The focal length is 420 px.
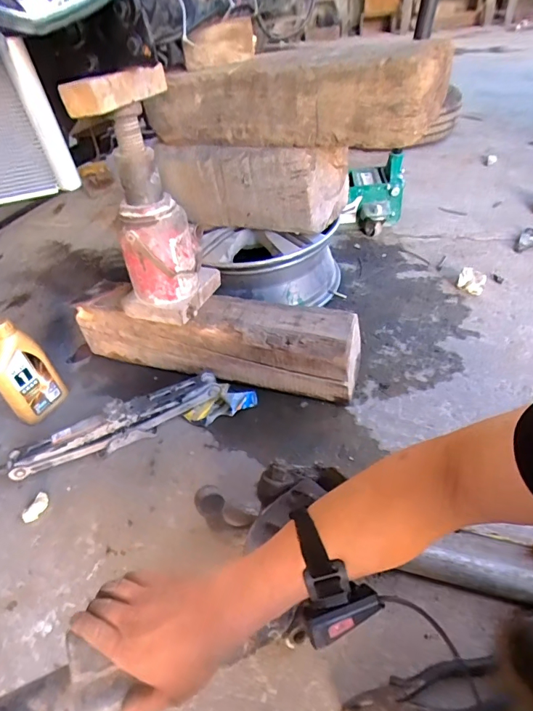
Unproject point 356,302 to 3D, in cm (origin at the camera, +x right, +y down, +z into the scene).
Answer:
(23.5, -13.9, 109.3)

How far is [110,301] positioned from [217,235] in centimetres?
30.1

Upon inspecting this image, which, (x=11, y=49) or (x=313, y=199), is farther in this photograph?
(x=313, y=199)

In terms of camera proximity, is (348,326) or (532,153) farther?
(532,153)

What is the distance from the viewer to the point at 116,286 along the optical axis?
987mm

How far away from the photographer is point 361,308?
3.512 feet

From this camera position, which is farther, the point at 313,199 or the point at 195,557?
the point at 313,199

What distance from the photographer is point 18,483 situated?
30.66 inches

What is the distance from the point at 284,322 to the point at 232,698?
58.9 centimetres

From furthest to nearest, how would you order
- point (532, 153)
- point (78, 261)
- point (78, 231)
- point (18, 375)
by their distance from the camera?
1. point (532, 153)
2. point (78, 231)
3. point (78, 261)
4. point (18, 375)

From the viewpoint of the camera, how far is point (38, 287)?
1.295 metres

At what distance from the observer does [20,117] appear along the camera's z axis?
0.589m

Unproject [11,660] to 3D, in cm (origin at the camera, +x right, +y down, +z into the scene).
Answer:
(-35.1, 41.9, 57.8)

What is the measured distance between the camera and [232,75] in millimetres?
800

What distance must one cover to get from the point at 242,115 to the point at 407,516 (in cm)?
79.1

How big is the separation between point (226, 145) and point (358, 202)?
55.1 cm

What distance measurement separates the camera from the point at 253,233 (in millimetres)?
1020

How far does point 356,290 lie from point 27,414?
84.0 cm

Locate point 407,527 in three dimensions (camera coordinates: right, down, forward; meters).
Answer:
(0.115, 0.140, 0.343)

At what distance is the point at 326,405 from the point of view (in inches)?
33.52

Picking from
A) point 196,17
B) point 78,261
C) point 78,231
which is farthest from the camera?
point 78,231

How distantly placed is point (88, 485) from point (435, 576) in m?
0.591

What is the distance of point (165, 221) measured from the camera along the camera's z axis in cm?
75.9
